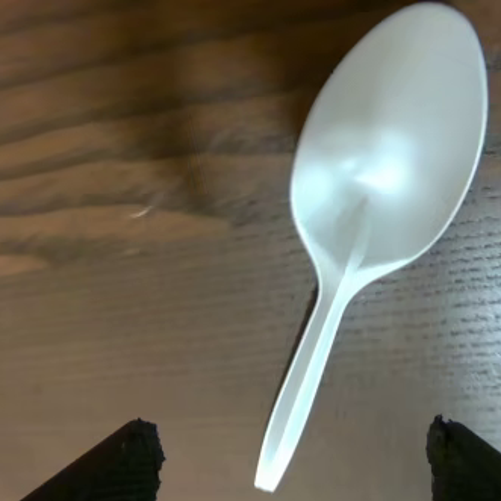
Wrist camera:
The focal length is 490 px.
> Which side would I find the white spoon on relative to my fingers, left or right?
right
> Gripper frame: the white spoon's up/down offset from the tool axis? Answer in mm.
up by 52 mm
> Estimate how far from the lens the white spoon is. Answer in mm.
99 mm
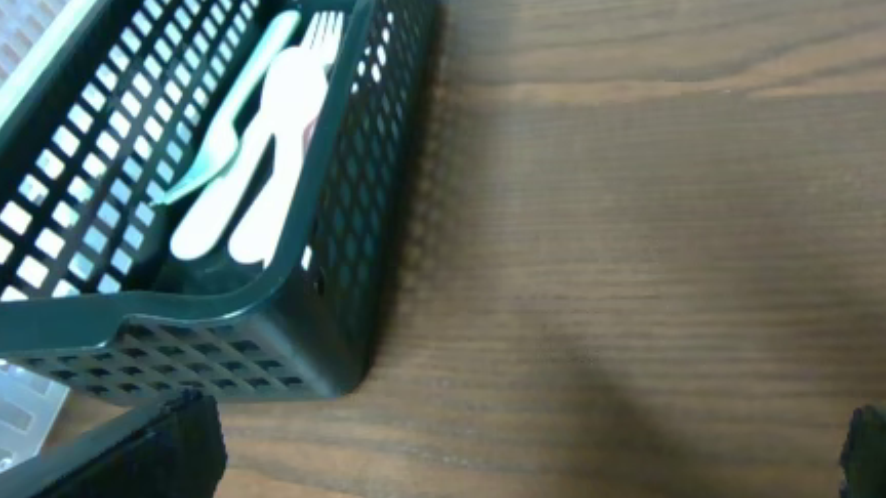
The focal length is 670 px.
> Which side would I find the black basket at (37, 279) on relative to my fingers, left or right?
left
> Estimate how far from the lens the black basket is. Answer in mm.
231 mm
